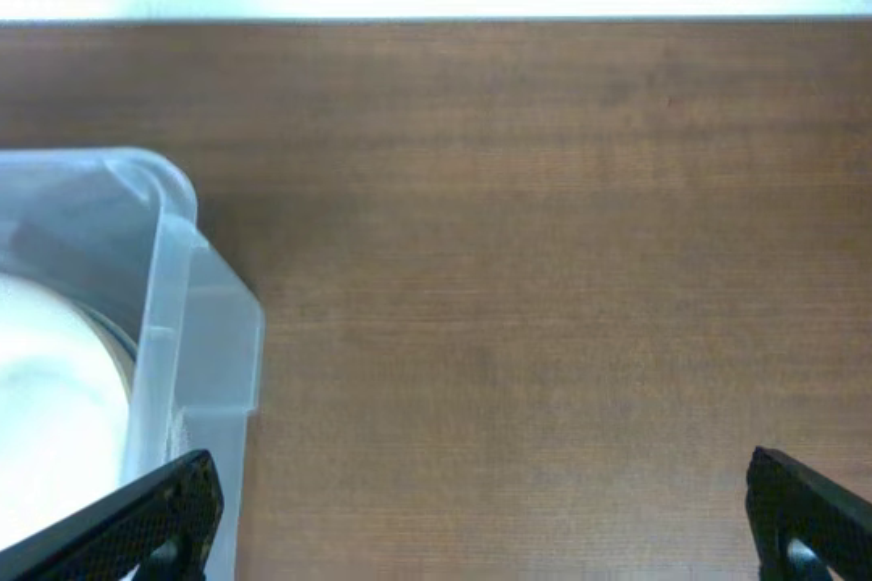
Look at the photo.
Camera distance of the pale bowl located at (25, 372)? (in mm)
272 millimeters
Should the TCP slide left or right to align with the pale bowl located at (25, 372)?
left
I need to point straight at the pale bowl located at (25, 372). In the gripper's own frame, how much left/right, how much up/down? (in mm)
left 235 millimeters; down 81 millimeters
